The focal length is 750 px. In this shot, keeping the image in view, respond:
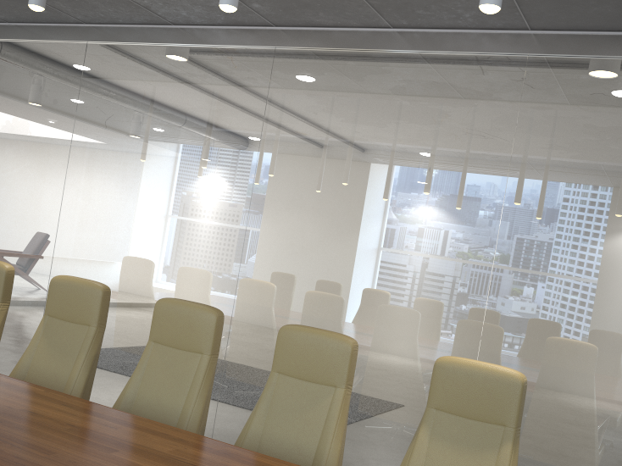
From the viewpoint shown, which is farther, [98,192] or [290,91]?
[98,192]

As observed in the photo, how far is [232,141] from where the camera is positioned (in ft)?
20.2

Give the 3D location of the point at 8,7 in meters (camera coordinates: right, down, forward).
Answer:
(-2.70, -2.01, 6.81)

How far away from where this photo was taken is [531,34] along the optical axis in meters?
5.14

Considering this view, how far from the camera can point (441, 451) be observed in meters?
3.39

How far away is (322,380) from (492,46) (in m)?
2.83

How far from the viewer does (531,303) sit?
4989mm

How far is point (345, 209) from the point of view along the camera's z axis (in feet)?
18.6

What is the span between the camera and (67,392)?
4.21m

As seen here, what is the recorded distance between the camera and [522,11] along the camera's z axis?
15.8 ft

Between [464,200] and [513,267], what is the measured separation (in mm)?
577

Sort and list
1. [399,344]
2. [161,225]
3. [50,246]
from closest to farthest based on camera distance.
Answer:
[399,344] < [161,225] < [50,246]

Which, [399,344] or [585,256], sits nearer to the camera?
[585,256]

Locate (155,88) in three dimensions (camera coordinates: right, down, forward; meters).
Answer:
(-1.35, -1.25, 6.57)

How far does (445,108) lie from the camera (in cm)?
539

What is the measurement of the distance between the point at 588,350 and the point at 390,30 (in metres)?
2.68

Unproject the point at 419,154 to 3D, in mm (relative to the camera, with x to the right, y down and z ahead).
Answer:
(780, -564, 5442)

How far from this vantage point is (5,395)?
3.46 metres

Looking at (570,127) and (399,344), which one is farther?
(399,344)

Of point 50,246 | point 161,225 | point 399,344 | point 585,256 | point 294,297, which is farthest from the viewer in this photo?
point 50,246

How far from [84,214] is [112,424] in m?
3.86

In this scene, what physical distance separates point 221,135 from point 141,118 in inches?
34.0

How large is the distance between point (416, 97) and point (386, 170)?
566mm
